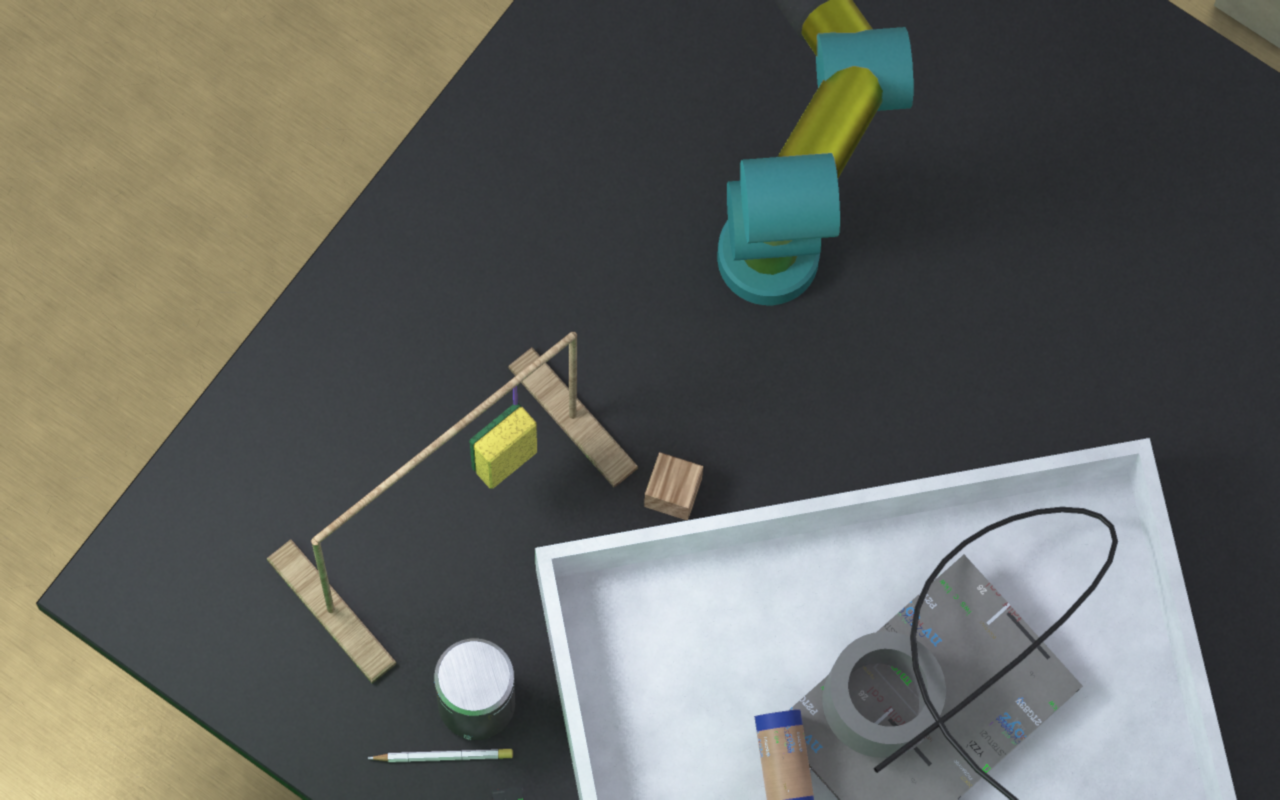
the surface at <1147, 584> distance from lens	3.83 m.
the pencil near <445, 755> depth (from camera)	3.76 m.
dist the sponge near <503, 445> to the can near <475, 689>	0.23 m.
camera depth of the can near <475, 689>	3.67 m.
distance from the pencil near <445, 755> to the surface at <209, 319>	1.02 m.
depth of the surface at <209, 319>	4.63 m.
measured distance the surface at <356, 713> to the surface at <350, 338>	0.38 m.
